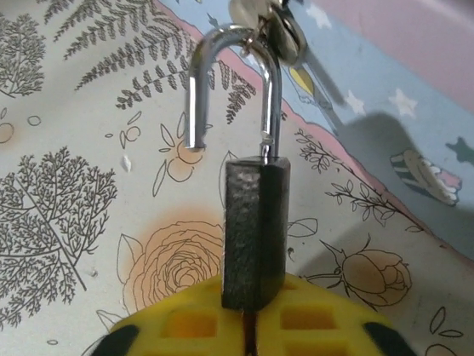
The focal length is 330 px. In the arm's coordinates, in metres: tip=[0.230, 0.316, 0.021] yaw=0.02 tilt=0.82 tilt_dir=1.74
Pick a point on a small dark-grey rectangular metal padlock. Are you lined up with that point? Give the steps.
Small dark-grey rectangular metal padlock: at (256, 230)
Going straight down, the gripper lands at: (254, 288)
Error right in the image ~ 0.006 m
Error up in the image ~ 0.011 m
Image right, in the arm's axes = (cos(yaw), sin(yaw)) = (cos(0.02), sin(0.02)) = (1.000, 0.020)
Image up, in the arm's axes = (-sin(yaw), cos(yaw)) = (-0.020, 1.000)
Move = error right * image right + error up * image up = 0.006 * (1.000, 0.020) + 0.011 * (-0.020, 1.000) = (0.006, 0.011) m
New position = tip + move = (0.230, 0.316) + (0.006, 0.011) = (0.236, 0.327) m
Length of the move = sqrt(0.006**2 + 0.011**2) = 0.013 m
Lined up (within 0.02 m)? 0.013 < 0.02, so yes
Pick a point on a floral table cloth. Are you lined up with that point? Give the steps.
Floral table cloth: at (48, 214)
Going straight down, the gripper lands at: (254, 288)
Error right in the image ~ -0.076 m
Error up in the image ~ 0.026 m
Image right, in the arm's axes = (cos(yaw), sin(yaw)) = (cos(0.02), sin(0.02)) = (1.000, 0.020)
Image up, in the arm's axes = (-sin(yaw), cos(yaw)) = (-0.020, 1.000)
Move = error right * image right + error up * image up = -0.076 * (1.000, 0.020) + 0.026 * (-0.020, 1.000) = (-0.077, 0.024) m
New position = tip + move = (0.230, 0.316) + (-0.077, 0.024) = (0.153, 0.340) m
Length of the move = sqrt((-0.077)**2 + 0.024**2) = 0.081 m
Lined up (within 0.02 m)? 0.081 >= 0.02, so no
